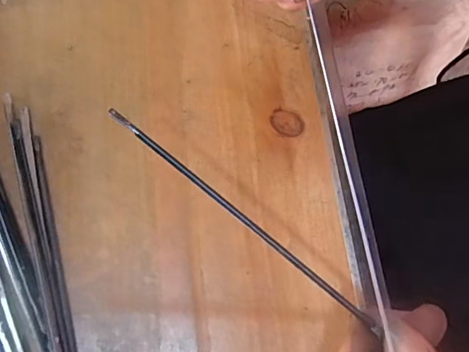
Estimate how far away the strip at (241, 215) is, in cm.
18.9
